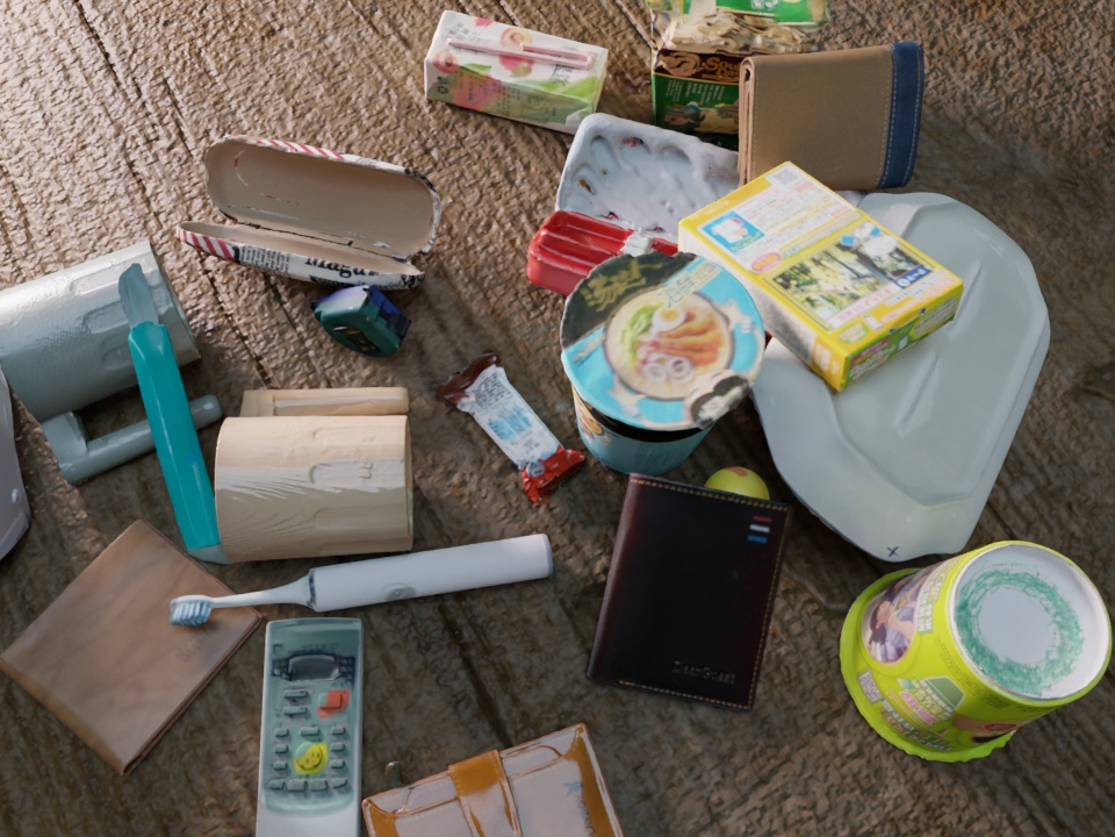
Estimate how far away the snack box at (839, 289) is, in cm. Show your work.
Opposite edges: (734, 190), (911, 345)
Actual size ≈ 13.4 cm
Size in pixels = √((911 − 734)² + (345 − 190)²) = 235 px
Focal length ≈ 1070 px
Distance from the camera = focal length × actual size ÷ size in pixels = 1070 × 13.4 ÷ 235 = 61.0 cm
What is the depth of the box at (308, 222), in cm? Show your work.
Opposite edges: (206, 188), (434, 240)
Actual size ≈ 15.0 cm
Size in pixels = √((434 − 206)² + (240 − 188)²) = 234 px
Distance from the camera = focal length × actual size ÷ size in pixels = 1070 × 15.0 ÷ 234 = 68.6 cm
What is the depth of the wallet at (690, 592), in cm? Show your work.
Opposite edges: (708, 488), (667, 696)
Actual size ≈ 12.1 cm
Size in pixels = √((708 − 667)² + (696 − 488)²) = 212 px
Distance from the camera = focal length × actual size ÷ size in pixels = 1070 × 12.1 ÷ 212 = 61.1 cm
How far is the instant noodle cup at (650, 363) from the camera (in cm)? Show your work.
Opposite edges: (655, 251), (655, 475)
Actual size ≈ 13.1 cm
Size in pixels = 475 − 251 = 224 px
Distance from the camera = focal length × actual size ÷ size in pixels = 1070 × 13.1 ÷ 224 = 62.6 cm
